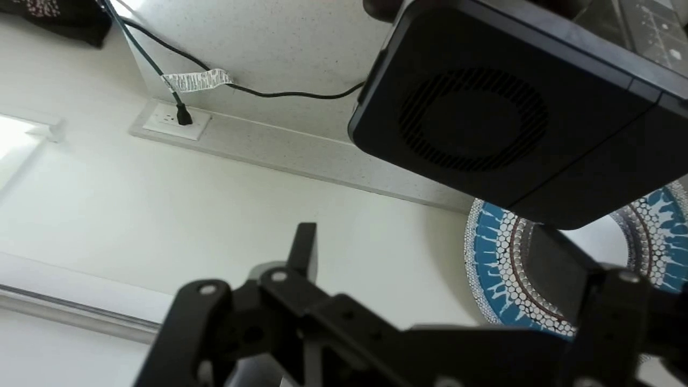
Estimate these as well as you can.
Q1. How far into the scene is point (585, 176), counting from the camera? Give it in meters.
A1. 0.335

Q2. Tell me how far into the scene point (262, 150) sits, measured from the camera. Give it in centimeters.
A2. 88.0

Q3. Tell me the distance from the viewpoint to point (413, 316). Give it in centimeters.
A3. 74.1

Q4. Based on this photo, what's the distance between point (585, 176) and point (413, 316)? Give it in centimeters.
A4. 48.0

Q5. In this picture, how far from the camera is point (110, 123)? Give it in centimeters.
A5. 90.6

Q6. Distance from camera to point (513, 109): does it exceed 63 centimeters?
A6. no

